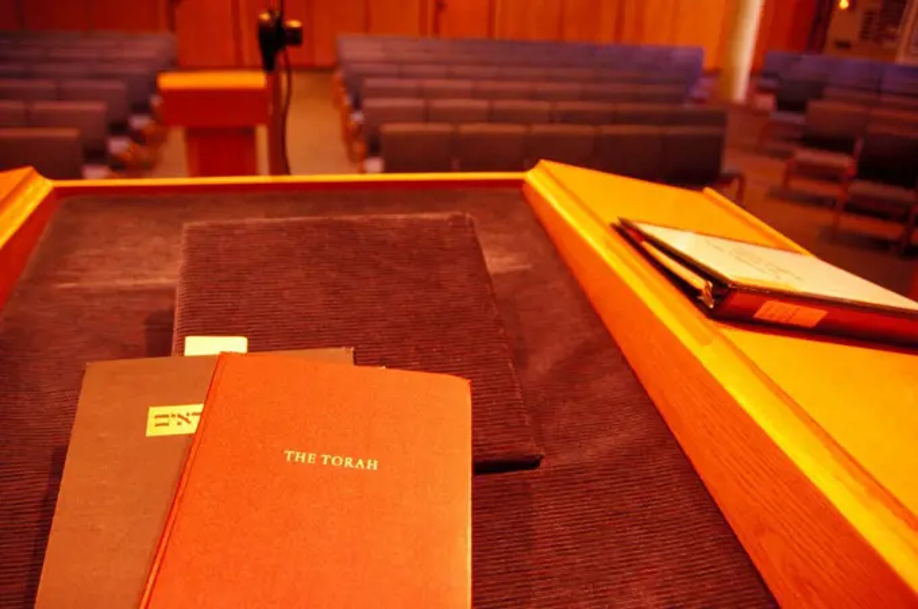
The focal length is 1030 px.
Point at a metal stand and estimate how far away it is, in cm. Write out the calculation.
Pixel: (269, 51)
Opposite edges: (276, 174), (277, 10)
Size in the image = √((277 − 276)² + (174 − 10)²) = 164 px
Actual size ≈ 74.8 cm
Depth = focal length × actual size / size in the image = 1030 × 74.8 / 164 = 469.8 cm
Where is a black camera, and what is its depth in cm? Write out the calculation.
Pixel: (276, 35)
Opposite edges: (265, 70), (282, 14)
Size in the image = √((282 − 265)² + (70 − 14)²) = 59 px
Actual size ≈ 26.9 cm
Depth = focal length × actual size / size in the image = 1030 × 26.9 / 59 = 469.6 cm
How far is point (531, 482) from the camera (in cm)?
274.1
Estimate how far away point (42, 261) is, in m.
3.34
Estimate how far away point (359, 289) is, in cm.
303.0
